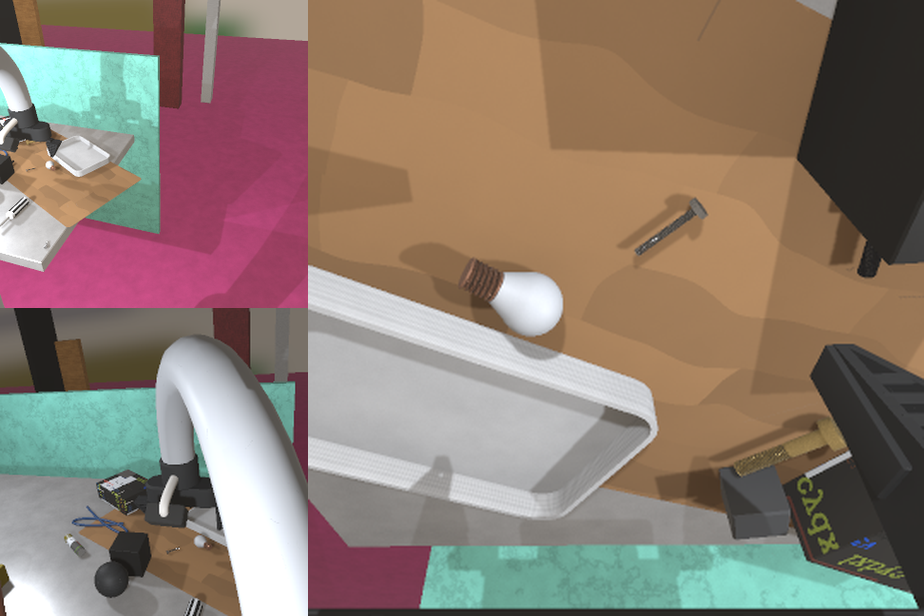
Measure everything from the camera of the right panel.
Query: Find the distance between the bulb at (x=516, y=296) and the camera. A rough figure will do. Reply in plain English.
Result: Measured from the camera, the bulb at (x=516, y=296) is 15 cm away.
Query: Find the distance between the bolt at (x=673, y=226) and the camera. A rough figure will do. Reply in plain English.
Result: Measured from the camera, the bolt at (x=673, y=226) is 16 cm away.
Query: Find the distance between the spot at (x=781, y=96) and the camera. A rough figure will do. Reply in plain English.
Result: Measured from the camera, the spot at (x=781, y=96) is 14 cm away.
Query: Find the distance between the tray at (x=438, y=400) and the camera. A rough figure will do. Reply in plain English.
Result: Measured from the camera, the tray at (x=438, y=400) is 21 cm away.
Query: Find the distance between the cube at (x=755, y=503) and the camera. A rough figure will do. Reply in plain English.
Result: Measured from the camera, the cube at (x=755, y=503) is 26 cm away.
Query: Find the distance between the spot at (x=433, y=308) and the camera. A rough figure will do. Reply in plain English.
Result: Measured from the camera, the spot at (x=433, y=308) is 18 cm away.
